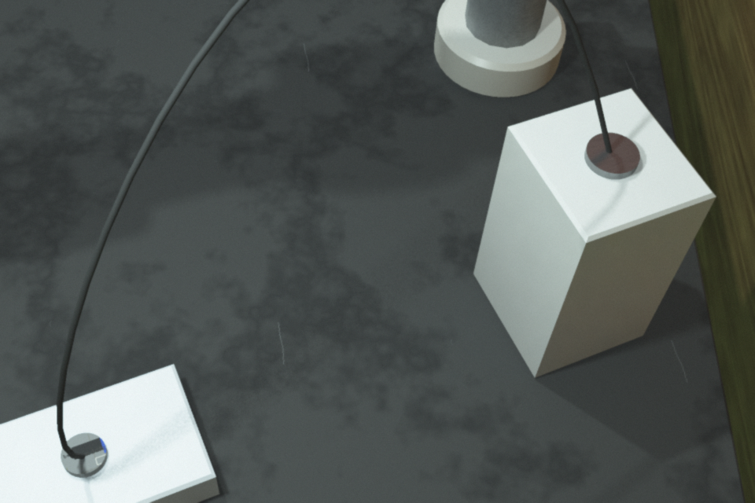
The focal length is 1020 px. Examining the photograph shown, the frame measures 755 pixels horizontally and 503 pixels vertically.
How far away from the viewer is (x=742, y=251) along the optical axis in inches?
43.09

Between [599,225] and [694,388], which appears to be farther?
[694,388]

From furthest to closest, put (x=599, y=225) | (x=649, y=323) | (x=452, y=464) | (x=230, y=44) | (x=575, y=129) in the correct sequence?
(x=230, y=44) > (x=649, y=323) > (x=452, y=464) > (x=575, y=129) > (x=599, y=225)

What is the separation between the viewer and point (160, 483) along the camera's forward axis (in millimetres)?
557

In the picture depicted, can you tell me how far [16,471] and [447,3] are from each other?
45.9 centimetres

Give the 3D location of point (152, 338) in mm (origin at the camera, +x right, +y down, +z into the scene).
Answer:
(-142, 55, 642)

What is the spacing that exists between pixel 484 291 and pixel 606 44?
0.267 metres

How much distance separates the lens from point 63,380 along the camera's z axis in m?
0.464

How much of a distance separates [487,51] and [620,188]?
0.251 m

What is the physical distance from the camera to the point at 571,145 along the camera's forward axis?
0.553 metres

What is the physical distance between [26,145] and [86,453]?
266mm

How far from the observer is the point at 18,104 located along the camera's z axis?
74.7 centimetres

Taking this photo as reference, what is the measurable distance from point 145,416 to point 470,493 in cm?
19.3

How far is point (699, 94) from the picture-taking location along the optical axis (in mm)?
1256

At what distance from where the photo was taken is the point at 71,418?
576mm

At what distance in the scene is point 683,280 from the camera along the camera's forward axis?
0.689 metres

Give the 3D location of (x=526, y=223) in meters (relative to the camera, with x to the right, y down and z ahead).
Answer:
(0.084, -0.016, 0.577)

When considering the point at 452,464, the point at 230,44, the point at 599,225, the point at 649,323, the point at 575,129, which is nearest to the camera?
the point at 599,225

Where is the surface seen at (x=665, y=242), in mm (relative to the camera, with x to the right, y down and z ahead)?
(158, -5, 559)

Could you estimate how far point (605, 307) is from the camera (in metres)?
0.596

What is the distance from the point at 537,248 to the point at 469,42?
0.793 ft
